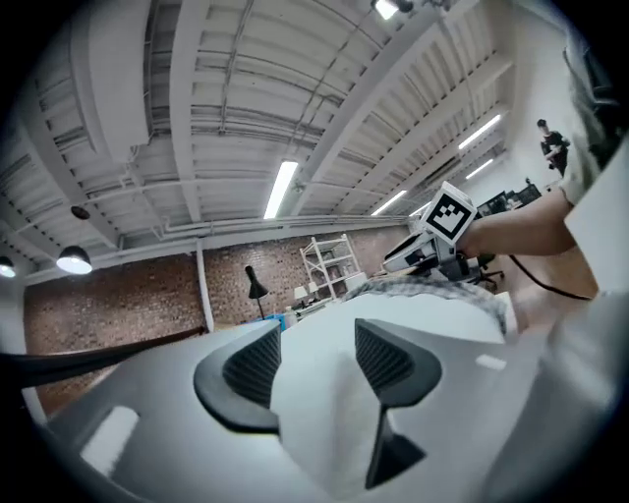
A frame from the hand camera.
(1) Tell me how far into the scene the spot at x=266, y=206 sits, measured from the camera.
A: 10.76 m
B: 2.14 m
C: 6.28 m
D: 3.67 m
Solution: B
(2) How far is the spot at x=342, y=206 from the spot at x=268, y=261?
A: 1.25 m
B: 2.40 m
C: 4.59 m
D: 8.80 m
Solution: B
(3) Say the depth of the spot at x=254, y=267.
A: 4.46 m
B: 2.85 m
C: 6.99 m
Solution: B
